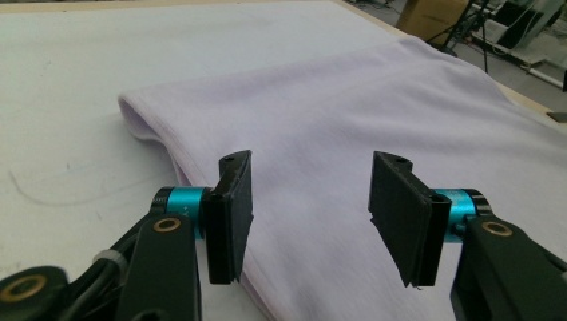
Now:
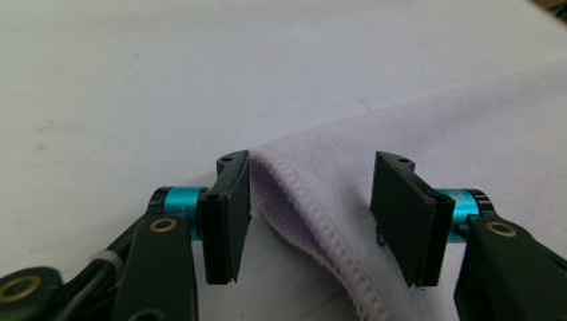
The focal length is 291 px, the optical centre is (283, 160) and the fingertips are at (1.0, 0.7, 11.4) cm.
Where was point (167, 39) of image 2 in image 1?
[73, 53]
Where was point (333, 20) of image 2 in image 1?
[203, 36]
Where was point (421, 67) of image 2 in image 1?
[266, 59]
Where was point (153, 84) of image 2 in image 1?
[61, 78]
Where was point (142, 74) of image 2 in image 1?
[53, 73]
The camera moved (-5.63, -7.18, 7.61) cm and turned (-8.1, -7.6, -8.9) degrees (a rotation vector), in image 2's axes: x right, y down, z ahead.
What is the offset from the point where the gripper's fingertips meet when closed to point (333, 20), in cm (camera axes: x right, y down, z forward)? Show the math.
Match in image 1: (203, 36)
Lens distortion: small
With the camera's turn undone = (203, 36) rotated by (8.1, 7.6, 8.9) degrees = (263, -21)
Shift in x = 263 − 333 = -70 px
Pixels from centre = 263 − 283 = -20 px
Depth = (focal length × move right − pixels from centre × move ahead) / shift = (291 × (-5.63) − (-20) × 7.61) / (-70) = (-1638.33 − (-152.2)) / (-70) = -1486.13 / (-70) = 21.2 cm
Right of the camera = (x − centre x) × depth / focal length = (333 − 283) × 21.2 / 291 = 3.6 cm
Down from the camera = (y − centre y) × depth / focal length = (20 − 160) × 21.2 / 291 = -10.2 cm
Offset = (right, down, depth) − fingertips = (3.6, -10.2, 21.2) − (1.0, 0.7, 11.4) = (2.6, -10.9, 9.8) cm
Between the fingers? no
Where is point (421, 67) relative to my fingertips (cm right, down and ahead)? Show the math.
Match in image 1: (266, 59)
Lens distortion: small
With the camera's turn undone = (266, 59) rotated by (8.1, 7.6, 8.9) degrees = (325, 11)
Shift in x = 325 − 421 = -96 px
Pixels from centre = 325 − 283 = 42 px
Depth = (focal length × move right − pixels from centre × move ahead) / shift = (291 × (-5.63) − 42 × 7.61) / (-96) = (-1638.33 − 319.62) / (-96) = -1957.95 / (-96) = 20.4 cm
Right of the camera = (x − centre x) × depth / focal length = (421 − 283) × 20.4 / 291 = 9.7 cm
Down from the camera = (y − centre y) × depth / focal length = (67 − 160) × 20.4 / 291 = -6.5 cm
Offset = (right, down, depth) − fingertips = (9.7, -6.5, 20.4) − (1.0, 0.7, 11.4) = (8.7, -7.2, 9.0) cm
Between the fingers? no
